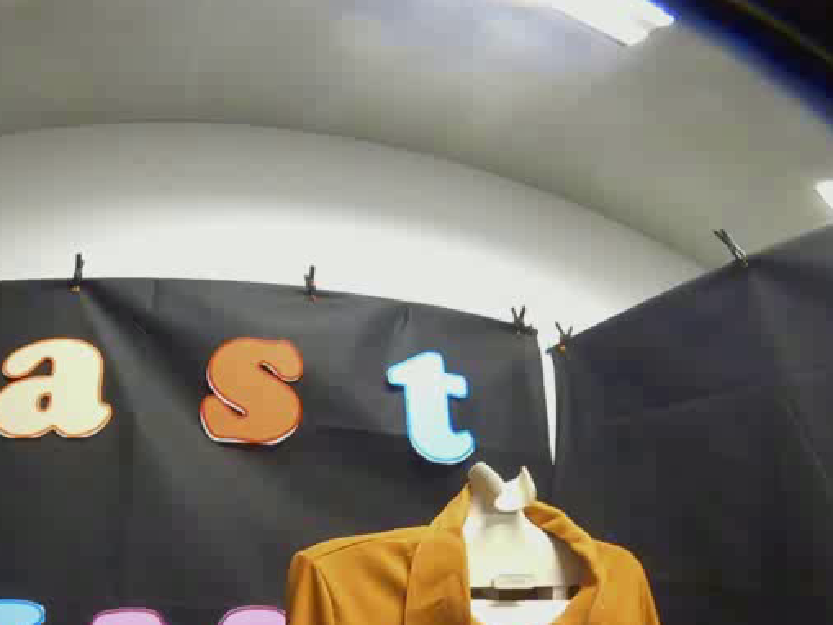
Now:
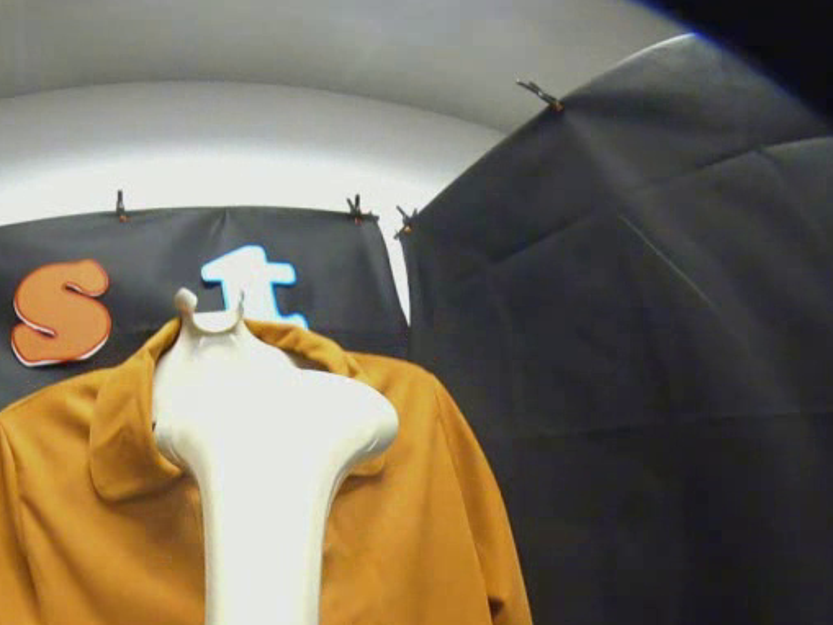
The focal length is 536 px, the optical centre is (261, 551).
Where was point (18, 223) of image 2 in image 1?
[209, 280]
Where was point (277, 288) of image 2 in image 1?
[451, 401]
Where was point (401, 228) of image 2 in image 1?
[556, 345]
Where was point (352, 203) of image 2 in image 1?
[517, 314]
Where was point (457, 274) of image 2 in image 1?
[610, 412]
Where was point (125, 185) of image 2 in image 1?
[316, 259]
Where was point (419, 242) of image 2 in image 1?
[576, 370]
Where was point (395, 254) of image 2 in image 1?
[547, 373]
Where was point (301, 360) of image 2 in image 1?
[562, 547]
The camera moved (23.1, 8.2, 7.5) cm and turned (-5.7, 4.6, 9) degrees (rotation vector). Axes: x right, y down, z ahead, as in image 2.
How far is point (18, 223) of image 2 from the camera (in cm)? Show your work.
Match in image 1: (209, 280)
Lens distortion: too large to triangulate
Depth by eye ≈ 85.2 cm
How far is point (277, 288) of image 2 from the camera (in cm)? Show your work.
Match in image 1: (451, 401)
Lens distortion: too large to triangulate
Depth by eye ≈ 103.6 cm
